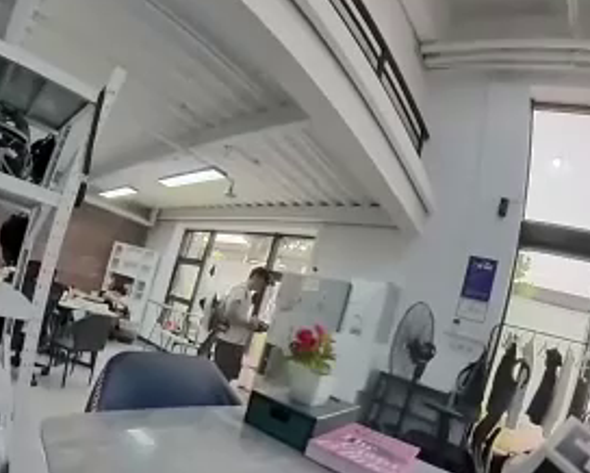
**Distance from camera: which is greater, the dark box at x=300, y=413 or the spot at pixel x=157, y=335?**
the spot at pixel x=157, y=335

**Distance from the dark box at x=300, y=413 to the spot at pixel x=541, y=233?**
12.1 feet

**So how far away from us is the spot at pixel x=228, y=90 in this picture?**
8.6 feet

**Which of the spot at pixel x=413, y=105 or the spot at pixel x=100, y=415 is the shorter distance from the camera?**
the spot at pixel x=100, y=415

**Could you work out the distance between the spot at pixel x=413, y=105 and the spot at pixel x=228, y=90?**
6.8 feet

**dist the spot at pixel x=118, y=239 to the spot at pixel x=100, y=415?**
18.3 feet

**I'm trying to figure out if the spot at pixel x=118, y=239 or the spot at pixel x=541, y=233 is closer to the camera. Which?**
the spot at pixel x=541, y=233

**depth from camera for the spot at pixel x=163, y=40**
7.0 feet

